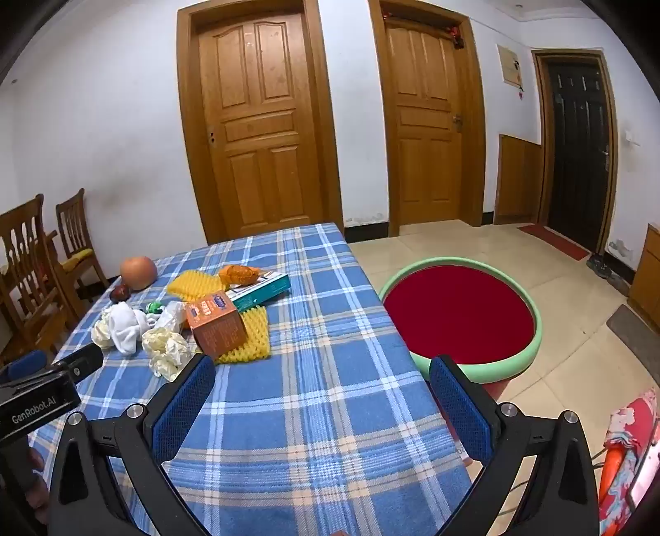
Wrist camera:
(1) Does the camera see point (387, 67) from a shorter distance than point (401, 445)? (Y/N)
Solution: N
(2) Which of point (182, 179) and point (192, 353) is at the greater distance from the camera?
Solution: point (182, 179)
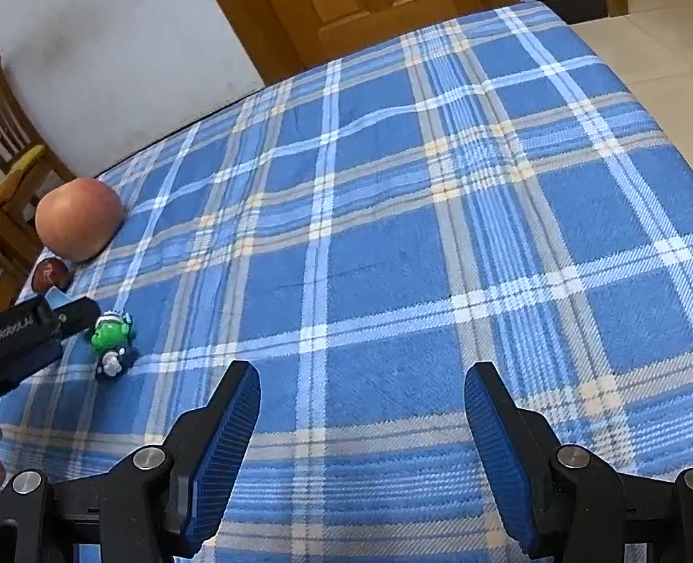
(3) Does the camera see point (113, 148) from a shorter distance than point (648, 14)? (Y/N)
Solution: N
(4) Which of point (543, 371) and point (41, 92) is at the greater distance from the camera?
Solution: point (41, 92)
